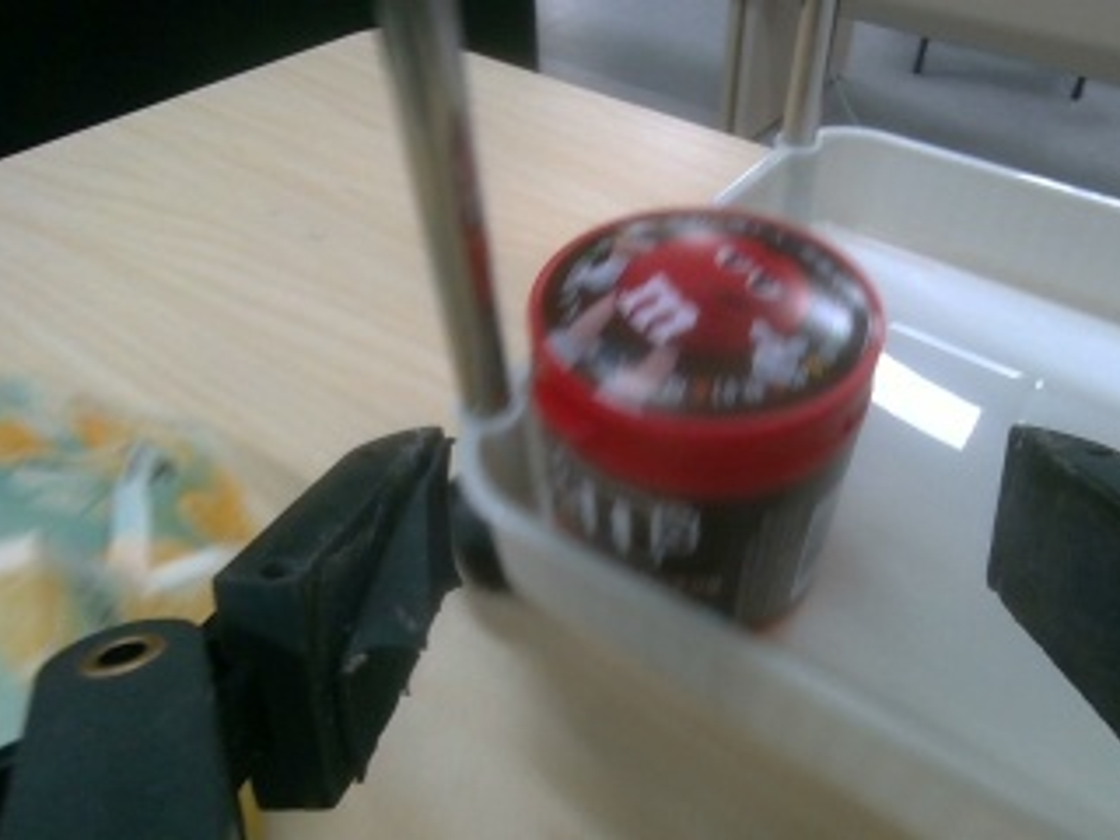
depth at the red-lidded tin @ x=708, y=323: 13.2 centimeters
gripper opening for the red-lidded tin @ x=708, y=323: 5.9 centimeters
